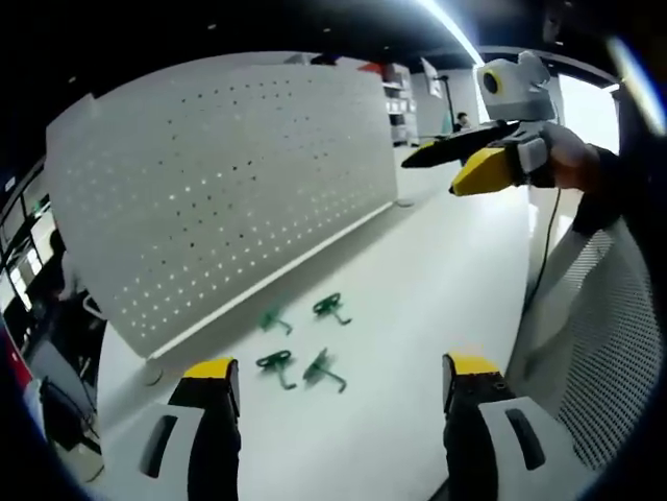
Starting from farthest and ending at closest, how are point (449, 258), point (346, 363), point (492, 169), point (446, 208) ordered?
point (446, 208)
point (449, 258)
point (346, 363)
point (492, 169)

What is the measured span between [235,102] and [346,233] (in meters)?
0.348

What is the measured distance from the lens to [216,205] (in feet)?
0.927

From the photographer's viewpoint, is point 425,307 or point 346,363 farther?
point 425,307

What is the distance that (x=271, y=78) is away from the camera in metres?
0.267

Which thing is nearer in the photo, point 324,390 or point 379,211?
point 324,390

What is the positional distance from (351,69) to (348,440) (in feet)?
2.038

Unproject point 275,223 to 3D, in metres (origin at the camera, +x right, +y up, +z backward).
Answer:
(-0.106, 0.054, -0.365)

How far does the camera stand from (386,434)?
14.6 cm

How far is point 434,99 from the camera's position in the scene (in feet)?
12.044

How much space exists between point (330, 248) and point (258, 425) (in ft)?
1.126

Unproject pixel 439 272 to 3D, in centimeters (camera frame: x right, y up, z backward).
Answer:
(15.7, -2.7, -31.8)

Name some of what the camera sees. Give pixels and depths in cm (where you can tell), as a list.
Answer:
- cable [546, 251]
- thin base rail [255, 288]: 36.8 cm
- white table [438, 292]: 28.5 cm
- white perforated mounting plate [229, 188]: 29.1 cm

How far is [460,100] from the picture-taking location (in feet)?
11.209

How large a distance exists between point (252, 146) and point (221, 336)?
0.292m

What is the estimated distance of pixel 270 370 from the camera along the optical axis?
229 millimetres

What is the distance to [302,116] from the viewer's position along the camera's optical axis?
335mm

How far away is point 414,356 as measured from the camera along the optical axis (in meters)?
0.213
